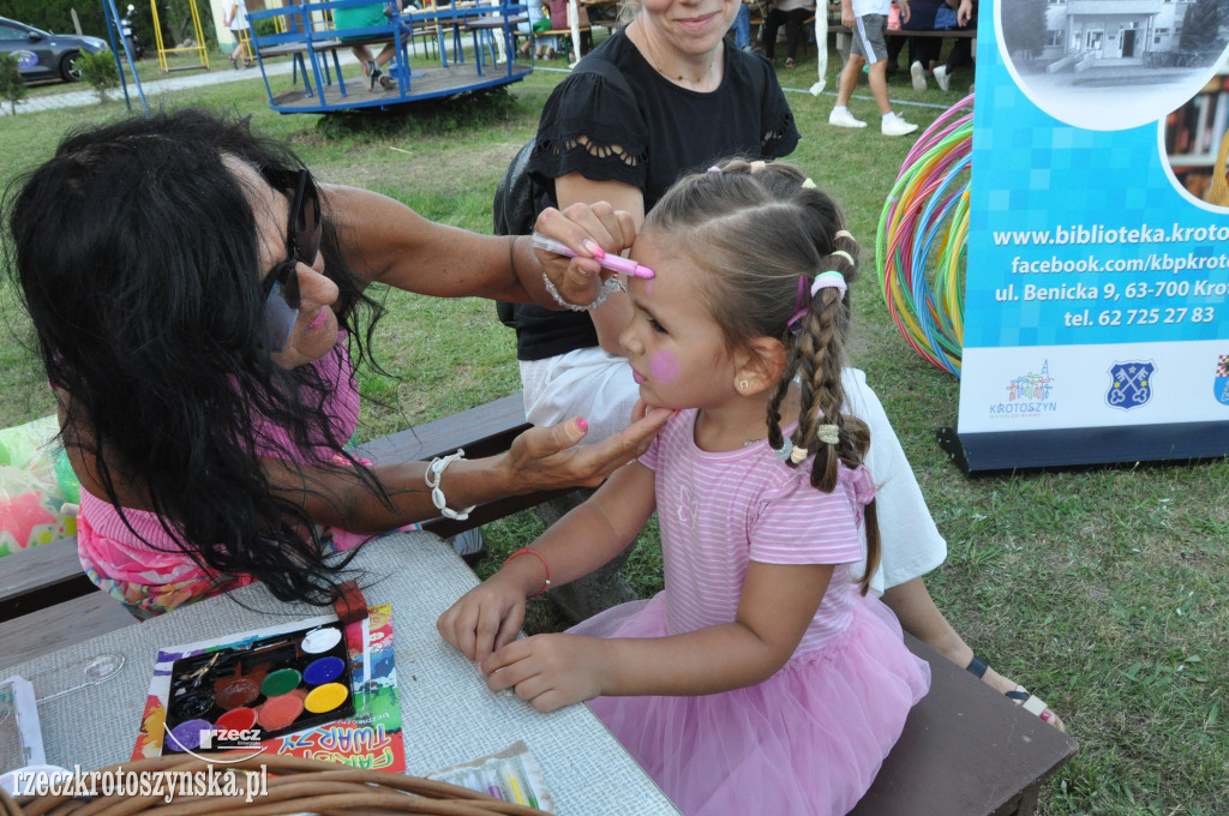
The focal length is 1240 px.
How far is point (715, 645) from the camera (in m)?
1.036
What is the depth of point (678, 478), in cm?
116.5
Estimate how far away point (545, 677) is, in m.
0.890
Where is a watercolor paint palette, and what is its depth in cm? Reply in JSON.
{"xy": [262, 685], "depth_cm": 89.2}
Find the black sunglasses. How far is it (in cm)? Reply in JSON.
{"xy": [295, 253], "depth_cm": 107.1}
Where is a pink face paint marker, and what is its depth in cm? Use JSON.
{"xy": [604, 261], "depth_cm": 109.5}
